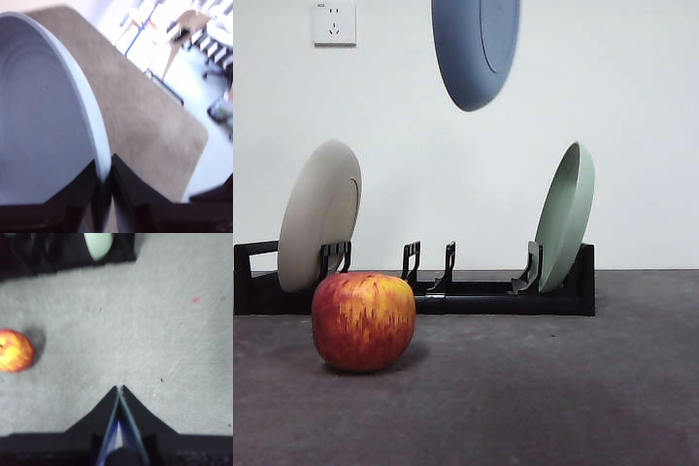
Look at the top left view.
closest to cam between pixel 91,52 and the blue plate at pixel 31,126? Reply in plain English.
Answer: Between pixel 91,52 and the blue plate at pixel 31,126, the one that comes first in depth is the blue plate at pixel 31,126.
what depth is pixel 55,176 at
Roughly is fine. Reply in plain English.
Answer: As far as I can tell, pixel 55,176 is 7 inches from the camera.
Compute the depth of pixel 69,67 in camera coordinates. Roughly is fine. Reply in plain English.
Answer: As far as I can tell, pixel 69,67 is 4 inches from the camera.
